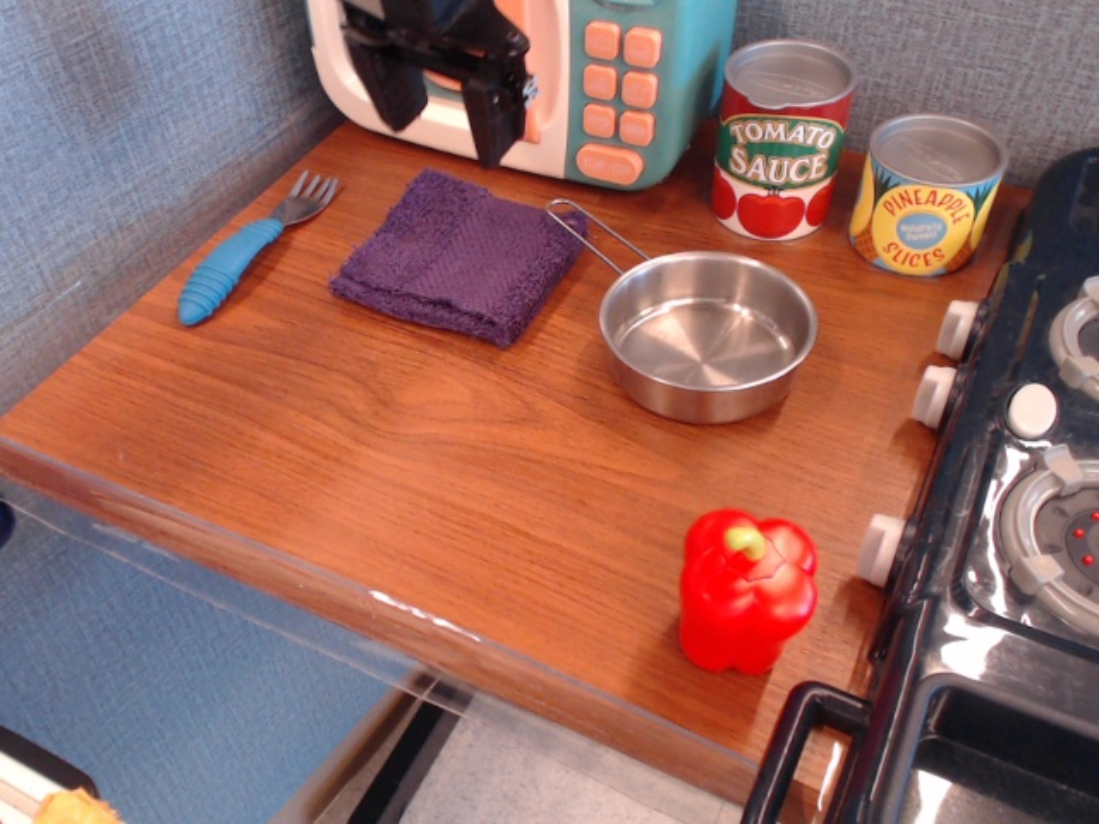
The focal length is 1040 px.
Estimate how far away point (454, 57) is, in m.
0.45
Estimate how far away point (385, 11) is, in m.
0.43
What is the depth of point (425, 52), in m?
0.45
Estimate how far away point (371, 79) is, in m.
0.47
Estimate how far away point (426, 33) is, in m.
0.43
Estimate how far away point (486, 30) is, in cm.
42.4
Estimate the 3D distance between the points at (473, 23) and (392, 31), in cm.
5.1
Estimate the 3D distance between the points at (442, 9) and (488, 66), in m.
0.03
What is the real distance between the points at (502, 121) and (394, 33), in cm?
6.6
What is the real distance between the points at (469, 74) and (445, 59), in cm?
1.4
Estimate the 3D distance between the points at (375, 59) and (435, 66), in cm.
3.0
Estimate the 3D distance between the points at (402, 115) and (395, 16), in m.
0.07
